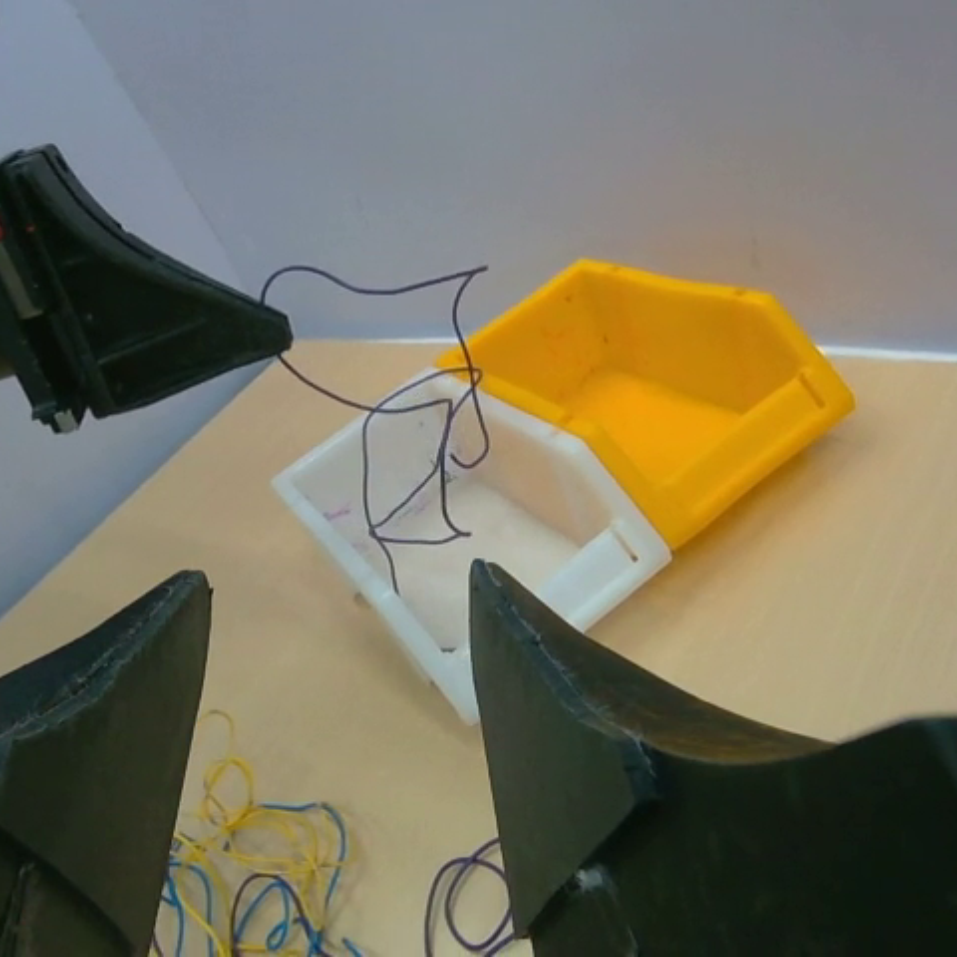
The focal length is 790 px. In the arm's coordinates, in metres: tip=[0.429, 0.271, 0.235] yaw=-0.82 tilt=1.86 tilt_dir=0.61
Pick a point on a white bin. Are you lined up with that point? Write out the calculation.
White bin: pixel (321, 489)
Spot straight below the gripper: below the picture
Gap right in the picture ≈ -0.082 m
Gap up in the picture ≈ 0.276 m
Picture right, in the arm's axes = (cos(yaw), sin(yaw)) = (cos(-0.82), sin(-0.82)) = (0.682, -0.731)
Picture up, in the arm's axes = (-sin(yaw), cos(yaw)) = (0.731, 0.682)
Move = gap right × picture right + gap up × picture up = -0.082 × (0.682, -0.731) + 0.276 × (0.731, 0.682) = (0.146, 0.248) m
Target = tip + move = (0.429, 0.271) + (0.146, 0.248) = (0.575, 0.519) m
Length of the move = √(0.146² + 0.248²) = 0.288 m
Lined up (within 0.02 m)? 0.288 ≥ 0.02, so no
